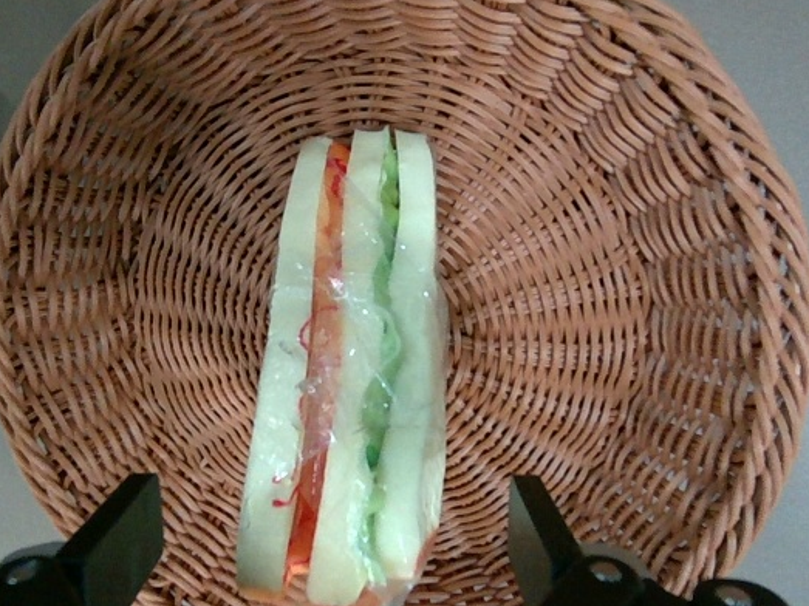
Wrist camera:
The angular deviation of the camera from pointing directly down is 15°.
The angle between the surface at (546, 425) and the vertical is 85°.
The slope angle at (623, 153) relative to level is 58°.
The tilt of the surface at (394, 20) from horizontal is 62°.
